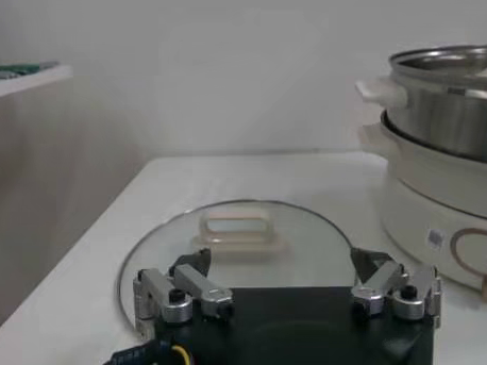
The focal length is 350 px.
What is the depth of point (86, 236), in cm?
49.9
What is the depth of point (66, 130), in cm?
77.0
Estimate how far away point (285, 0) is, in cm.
63.9
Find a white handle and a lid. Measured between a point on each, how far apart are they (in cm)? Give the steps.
White handle: at (382, 92), depth ≈ 37.3 cm
Lid: at (278, 247), depth ≈ 41.0 cm
Offset in the image plane ≈ 20.6 cm
Depth offset = 41.0 - 37.3 = 3.7 cm
Straight-line distance = sqrt(offset in the image plane^2 + depth offset^2) = sqrt(20.6^2 + 3.7^2) = 20.9 cm
